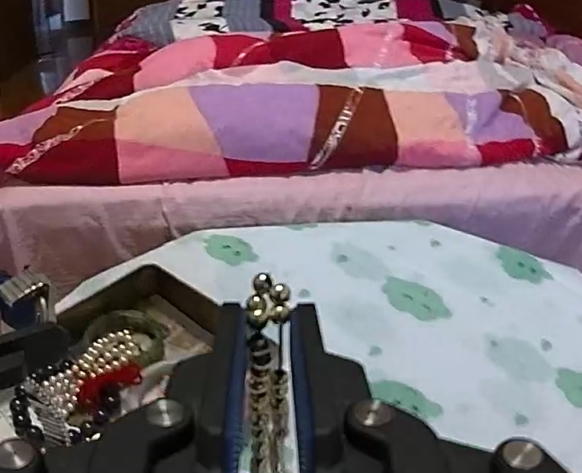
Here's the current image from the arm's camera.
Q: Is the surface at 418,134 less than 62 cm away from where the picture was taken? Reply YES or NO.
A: NO
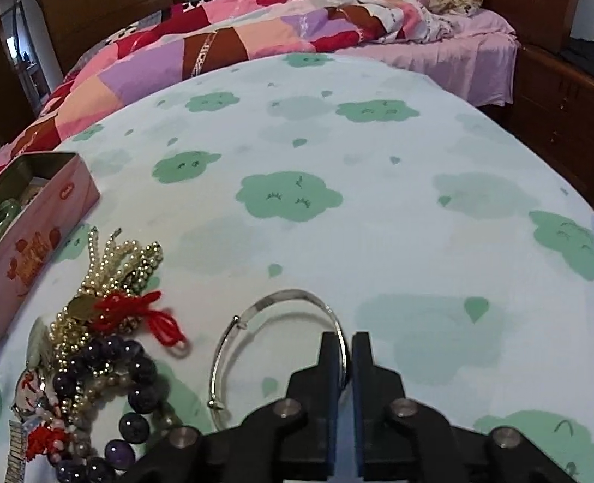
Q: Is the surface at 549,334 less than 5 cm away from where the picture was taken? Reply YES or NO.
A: NO
